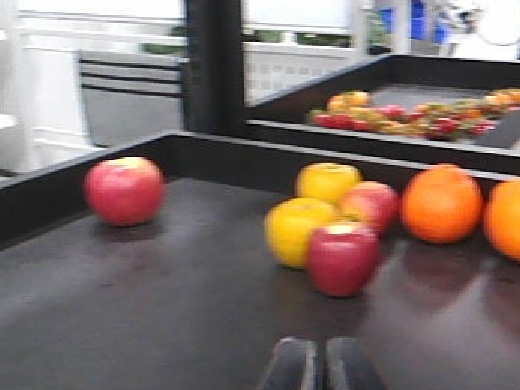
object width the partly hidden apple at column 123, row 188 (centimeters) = 10
